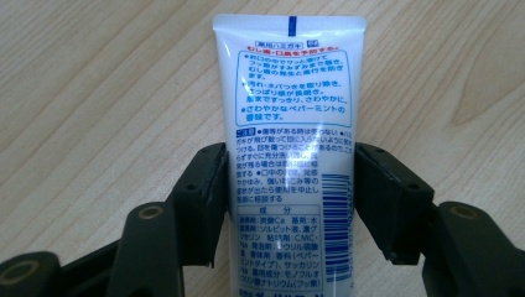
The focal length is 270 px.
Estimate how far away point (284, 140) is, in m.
0.089
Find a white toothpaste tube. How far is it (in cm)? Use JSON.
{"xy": [289, 154], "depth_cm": 8.7}
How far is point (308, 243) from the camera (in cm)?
8.0
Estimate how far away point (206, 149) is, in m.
0.091
